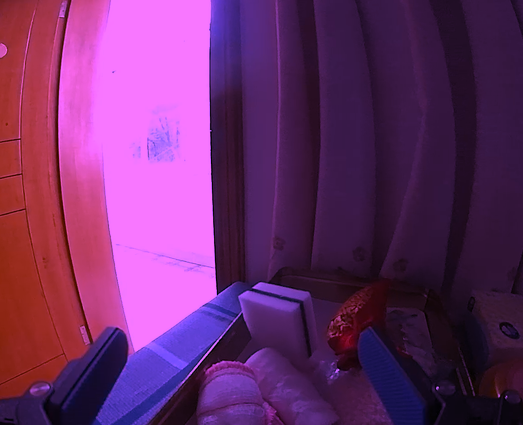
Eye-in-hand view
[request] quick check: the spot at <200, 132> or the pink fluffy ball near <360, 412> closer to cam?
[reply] pink fluffy ball near <360, 412>
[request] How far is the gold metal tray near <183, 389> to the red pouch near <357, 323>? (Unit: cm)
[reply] 14.0
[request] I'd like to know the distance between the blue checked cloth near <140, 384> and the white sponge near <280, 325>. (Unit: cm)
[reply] 13.7
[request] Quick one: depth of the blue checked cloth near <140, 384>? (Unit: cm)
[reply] 19.2
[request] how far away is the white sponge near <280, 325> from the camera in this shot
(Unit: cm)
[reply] 19.3
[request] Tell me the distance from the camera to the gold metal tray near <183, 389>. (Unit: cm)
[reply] 14.2
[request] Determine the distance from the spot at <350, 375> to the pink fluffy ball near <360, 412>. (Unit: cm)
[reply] 3.3
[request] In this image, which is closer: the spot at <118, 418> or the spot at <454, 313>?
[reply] spot at <118, 418>
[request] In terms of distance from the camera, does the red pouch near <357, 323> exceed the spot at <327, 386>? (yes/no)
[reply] yes
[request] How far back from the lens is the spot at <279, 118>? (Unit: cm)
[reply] 30.8
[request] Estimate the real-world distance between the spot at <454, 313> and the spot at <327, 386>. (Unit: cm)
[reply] 23.3
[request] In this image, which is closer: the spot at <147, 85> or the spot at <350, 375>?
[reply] spot at <350, 375>
